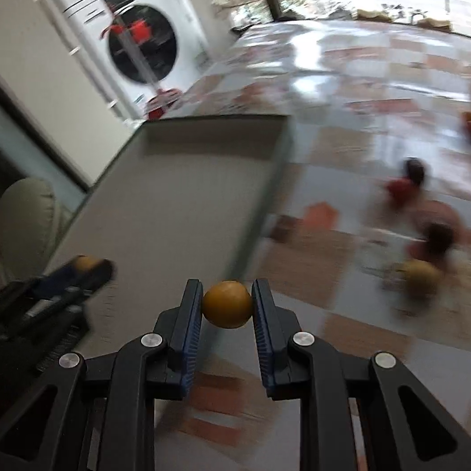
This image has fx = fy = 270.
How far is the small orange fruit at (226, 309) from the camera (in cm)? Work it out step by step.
Physical span: about 2.0 cm
Edge pixels: (226, 280), (226, 329)
Apparent span = 329 - 280 = 49 px
Distance = focal length * physical span / apparent span = 270 * 2.0 / 49 = 11.0 cm
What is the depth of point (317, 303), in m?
0.180
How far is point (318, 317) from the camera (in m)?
0.174
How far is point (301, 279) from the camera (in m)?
0.195
